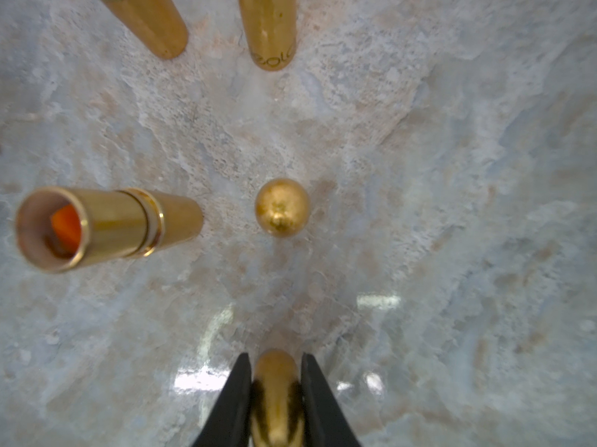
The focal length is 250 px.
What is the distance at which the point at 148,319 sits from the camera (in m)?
0.11

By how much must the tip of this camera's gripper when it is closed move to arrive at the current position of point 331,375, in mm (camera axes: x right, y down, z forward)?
(20, 10, 13)

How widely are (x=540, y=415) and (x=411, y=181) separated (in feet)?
0.34

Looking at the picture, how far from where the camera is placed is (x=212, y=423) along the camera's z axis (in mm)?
62

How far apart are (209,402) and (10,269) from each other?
108mm

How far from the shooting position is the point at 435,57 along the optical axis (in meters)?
0.10

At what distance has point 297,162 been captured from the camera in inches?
4.13

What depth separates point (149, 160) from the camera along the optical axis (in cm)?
10.5

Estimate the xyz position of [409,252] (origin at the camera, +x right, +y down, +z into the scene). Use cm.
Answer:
(4.5, 1.1, 10.6)

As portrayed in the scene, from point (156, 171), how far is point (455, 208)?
126mm

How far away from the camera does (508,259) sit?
0.11 meters

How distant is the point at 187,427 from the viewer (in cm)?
10.9

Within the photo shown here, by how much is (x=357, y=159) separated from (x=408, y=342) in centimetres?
7.4

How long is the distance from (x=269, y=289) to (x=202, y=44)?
101 millimetres

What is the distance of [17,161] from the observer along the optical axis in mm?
104

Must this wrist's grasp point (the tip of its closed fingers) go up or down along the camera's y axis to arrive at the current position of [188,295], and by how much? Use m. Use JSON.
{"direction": "up", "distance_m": 0.021}

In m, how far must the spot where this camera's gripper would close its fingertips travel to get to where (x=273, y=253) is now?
0.04

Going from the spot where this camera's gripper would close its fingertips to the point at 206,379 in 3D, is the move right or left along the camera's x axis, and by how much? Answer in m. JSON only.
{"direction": "left", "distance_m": 0.034}

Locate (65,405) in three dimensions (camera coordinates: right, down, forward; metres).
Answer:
(-0.109, 0.079, 0.108)

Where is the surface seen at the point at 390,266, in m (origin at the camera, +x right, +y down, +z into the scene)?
(0.038, 0.017, 0.107)

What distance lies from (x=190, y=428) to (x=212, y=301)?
0.06 metres

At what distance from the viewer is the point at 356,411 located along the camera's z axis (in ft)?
0.36
